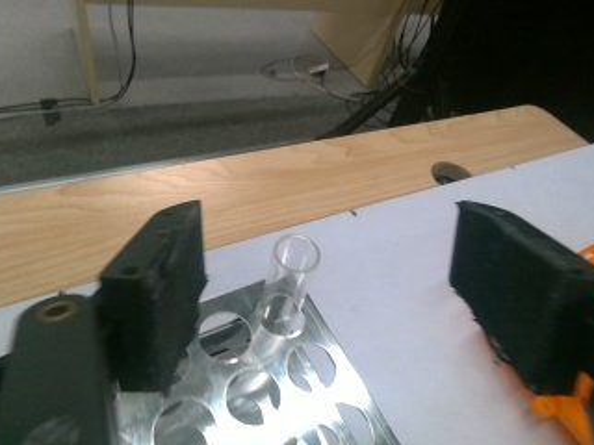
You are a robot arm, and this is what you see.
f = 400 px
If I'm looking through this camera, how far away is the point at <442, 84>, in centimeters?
Roughly 139.5 centimeters
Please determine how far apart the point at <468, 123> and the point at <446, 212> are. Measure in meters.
Roughly 0.202 meters
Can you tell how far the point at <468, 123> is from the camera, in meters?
Roughly 0.482 meters
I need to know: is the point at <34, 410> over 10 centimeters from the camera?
No
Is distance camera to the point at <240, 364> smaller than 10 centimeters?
No
